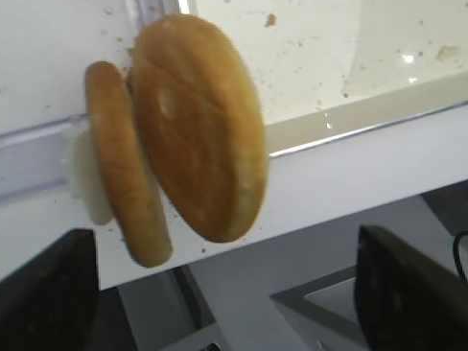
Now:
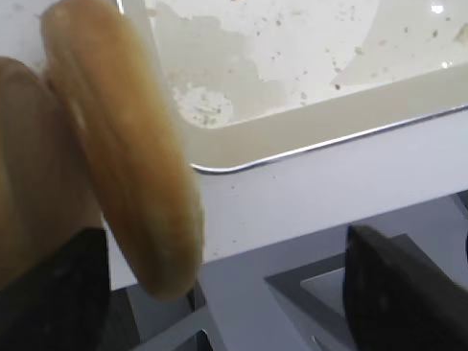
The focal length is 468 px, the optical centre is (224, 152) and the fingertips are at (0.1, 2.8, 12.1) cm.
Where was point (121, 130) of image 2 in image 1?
[220, 95]
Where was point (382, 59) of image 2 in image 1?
[380, 74]
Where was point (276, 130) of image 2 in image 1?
[300, 128]
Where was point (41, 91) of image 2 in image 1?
[126, 92]
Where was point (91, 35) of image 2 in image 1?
[196, 35]
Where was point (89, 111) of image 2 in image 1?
[183, 92]
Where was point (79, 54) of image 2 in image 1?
[185, 48]
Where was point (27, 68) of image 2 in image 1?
[119, 73]
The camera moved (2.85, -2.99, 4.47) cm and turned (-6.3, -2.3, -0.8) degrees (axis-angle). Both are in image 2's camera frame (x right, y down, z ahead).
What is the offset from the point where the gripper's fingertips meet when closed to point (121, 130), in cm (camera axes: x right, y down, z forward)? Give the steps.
In image 1: (220, 95)
Lens distortion: small
Without the rotation = (220, 95) rotated by (6.3, 2.3, 0.8) degrees = (240, 42)
Shift in x = 240 - 121 = 119 px
Pixels from centre = 240 - 224 = 16 px
Depth = (focal length * move right - pixels from centre * move ahead) / shift = (468 * 2.85 - 16 * 4.47) / 119 = (1333.8 - 71.52) / 119 = 1262.28 / 119 = 10.6 cm
Right of the camera = (x - centre x) * depth / focal length = (121 - 224) * 10.6 / 468 = -2.3 cm
Down from the camera = (y - centre y) * depth / focal length = (130 - 152) * 10.6 / 468 = -0.5 cm
Offset = (right, down, depth) - fingertips = (-2.3, -0.5, 10.6) - (0.1, 2.8, 12.1) = (-2.4, -3.3, -1.5) cm
Between the fingers? no
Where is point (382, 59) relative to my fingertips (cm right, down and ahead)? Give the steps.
In image 1: (380, 74)
Lens distortion: small
Without the rotation = (380, 74) rotated by (6.3, 2.3, 0.8) degrees = (407, 21)
Shift in y = 21 - 59 = -38 px
Pixels from centre = 21 - 152 = -131 px
Depth = (focal length * move down - pixels from centre * move ahead) / shift = (468 * (-2.99) - (-131) * 4.47) / (-38) = (-1399.32 - (-585.57)) / (-38) = -813.75 / (-38) = 21.4 cm
Right of the camera = (x - centre x) * depth / focal length = (382 - 224) * 21.4 / 468 = 7.2 cm
Down from the camera = (y - centre y) * depth / focal length = (59 - 152) * 21.4 / 468 = -4.3 cm
Offset = (right, down, depth) - fingertips = (7.2, -4.3, 21.4) - (0.1, 2.8, 12.1) = (7.1, -7.1, 9.3) cm
Between the fingers? no
